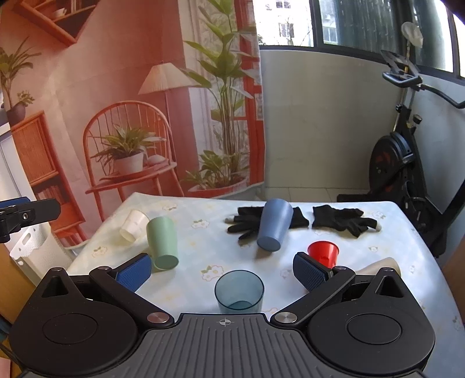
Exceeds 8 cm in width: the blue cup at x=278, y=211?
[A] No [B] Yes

A

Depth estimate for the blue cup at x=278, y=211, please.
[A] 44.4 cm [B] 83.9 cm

A

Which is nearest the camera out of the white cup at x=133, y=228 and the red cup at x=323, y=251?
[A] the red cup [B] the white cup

A

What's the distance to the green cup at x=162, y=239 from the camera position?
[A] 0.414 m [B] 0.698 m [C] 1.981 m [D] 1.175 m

A

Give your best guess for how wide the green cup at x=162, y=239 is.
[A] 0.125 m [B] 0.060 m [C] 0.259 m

B

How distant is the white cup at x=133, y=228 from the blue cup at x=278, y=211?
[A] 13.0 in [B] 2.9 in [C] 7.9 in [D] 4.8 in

A

